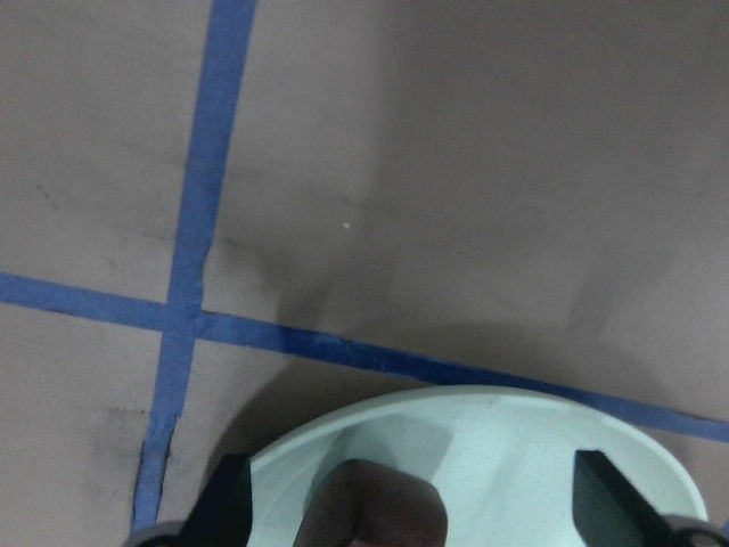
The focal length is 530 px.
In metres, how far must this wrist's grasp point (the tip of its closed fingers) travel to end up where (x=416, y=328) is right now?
0.041

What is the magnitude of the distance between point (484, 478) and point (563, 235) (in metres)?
0.096

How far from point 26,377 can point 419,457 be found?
131 mm

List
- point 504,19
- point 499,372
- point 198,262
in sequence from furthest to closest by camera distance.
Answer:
point 499,372, point 198,262, point 504,19

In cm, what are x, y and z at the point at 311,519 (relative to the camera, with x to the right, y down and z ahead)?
(-1.8, 7.8, 16.8)

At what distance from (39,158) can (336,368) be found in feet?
0.339

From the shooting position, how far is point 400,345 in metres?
0.170

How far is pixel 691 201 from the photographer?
15.8cm

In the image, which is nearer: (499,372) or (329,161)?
(329,161)

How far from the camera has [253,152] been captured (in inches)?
5.56

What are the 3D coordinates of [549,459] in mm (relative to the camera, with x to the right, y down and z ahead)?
(66, 69, 193)

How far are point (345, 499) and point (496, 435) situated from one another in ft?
0.195

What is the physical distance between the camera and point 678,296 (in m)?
0.172

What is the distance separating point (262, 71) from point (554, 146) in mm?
81

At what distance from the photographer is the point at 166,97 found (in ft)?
0.438

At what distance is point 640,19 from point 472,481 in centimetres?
15.8

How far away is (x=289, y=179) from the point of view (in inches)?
5.71

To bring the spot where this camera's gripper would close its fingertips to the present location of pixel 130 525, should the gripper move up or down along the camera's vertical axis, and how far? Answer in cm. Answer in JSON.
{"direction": "down", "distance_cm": 3.6}

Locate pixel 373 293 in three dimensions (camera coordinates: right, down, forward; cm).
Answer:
(0.1, 0.6, 16.2)

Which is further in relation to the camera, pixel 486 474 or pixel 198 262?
pixel 486 474

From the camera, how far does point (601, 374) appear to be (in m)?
0.182

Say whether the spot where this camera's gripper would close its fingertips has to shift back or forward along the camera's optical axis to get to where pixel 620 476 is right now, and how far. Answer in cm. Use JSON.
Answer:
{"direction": "back", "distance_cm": 3.3}

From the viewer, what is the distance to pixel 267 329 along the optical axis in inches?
6.47

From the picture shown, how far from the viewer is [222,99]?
5.31 inches

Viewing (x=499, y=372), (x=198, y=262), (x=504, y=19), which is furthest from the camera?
(x=499, y=372)

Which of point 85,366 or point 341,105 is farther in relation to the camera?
point 85,366

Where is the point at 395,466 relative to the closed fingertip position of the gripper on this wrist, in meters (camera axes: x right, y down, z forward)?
(-0.003, 0.010, 0.025)
